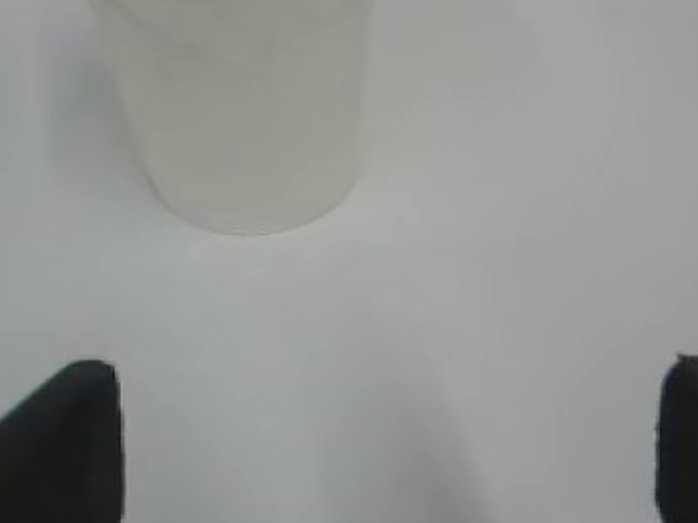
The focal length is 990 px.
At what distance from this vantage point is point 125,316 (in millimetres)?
217

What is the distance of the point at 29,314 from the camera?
0.22 m

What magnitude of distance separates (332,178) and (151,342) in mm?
54

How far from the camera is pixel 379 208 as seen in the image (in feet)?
0.78

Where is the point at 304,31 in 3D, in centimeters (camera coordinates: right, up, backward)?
(-0.8, 4.3, -18.3)

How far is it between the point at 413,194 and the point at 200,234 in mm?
52

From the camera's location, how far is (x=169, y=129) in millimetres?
206

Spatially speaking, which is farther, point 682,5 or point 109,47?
point 682,5

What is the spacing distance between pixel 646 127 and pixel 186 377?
0.434 feet

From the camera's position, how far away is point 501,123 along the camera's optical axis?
0.834 ft

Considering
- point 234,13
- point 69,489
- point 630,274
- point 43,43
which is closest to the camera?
point 69,489

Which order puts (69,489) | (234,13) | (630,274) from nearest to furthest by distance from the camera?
(69,489) < (234,13) < (630,274)

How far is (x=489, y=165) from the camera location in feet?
0.80

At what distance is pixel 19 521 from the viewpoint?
3.70 inches

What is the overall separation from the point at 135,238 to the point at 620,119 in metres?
0.13

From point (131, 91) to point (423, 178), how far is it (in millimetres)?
76

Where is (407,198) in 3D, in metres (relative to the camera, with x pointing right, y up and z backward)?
(0.014, 0.015, -0.238)

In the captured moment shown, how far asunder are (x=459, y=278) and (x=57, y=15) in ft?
0.49

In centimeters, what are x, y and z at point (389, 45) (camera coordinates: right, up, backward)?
(1.1, 6.1, -27.6)

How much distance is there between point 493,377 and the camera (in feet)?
0.67

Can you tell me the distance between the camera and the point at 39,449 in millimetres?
98

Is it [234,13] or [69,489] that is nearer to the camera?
[69,489]

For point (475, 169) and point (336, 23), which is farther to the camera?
point (475, 169)
